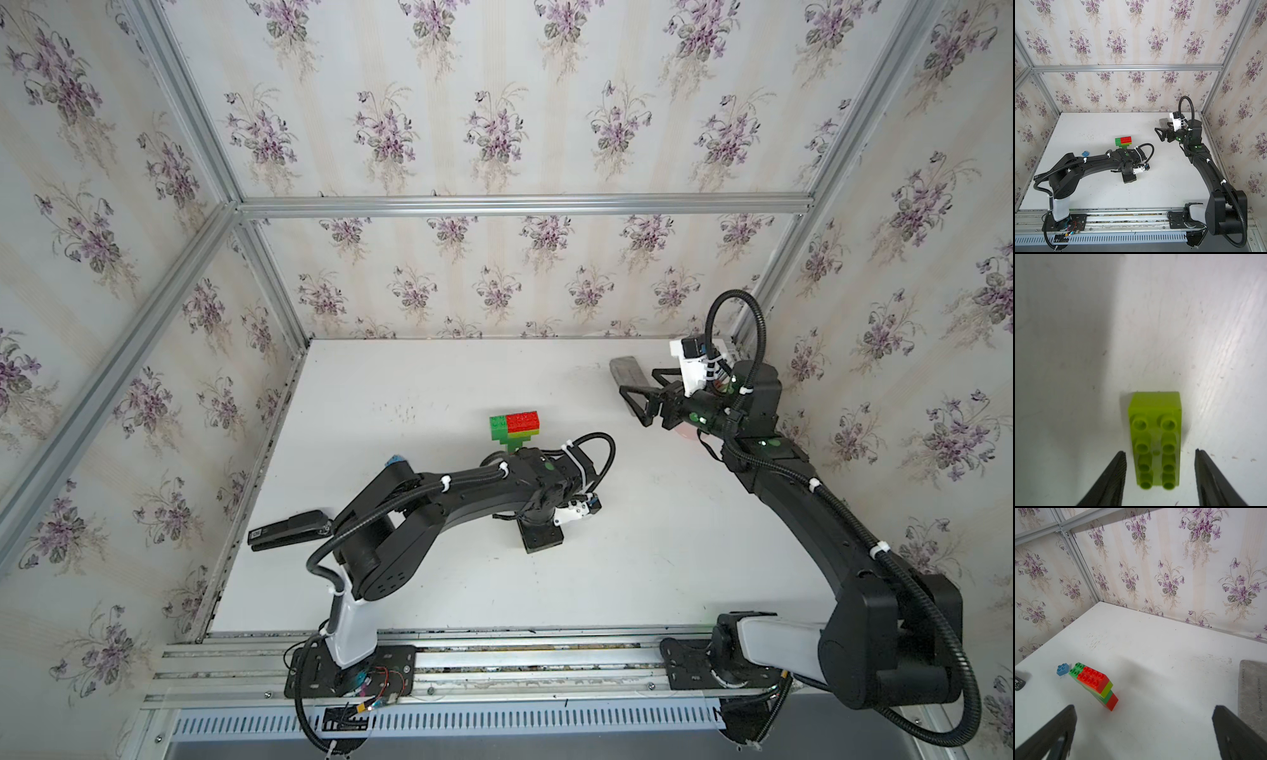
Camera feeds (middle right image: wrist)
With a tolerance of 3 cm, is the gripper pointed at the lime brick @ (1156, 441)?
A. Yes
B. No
A
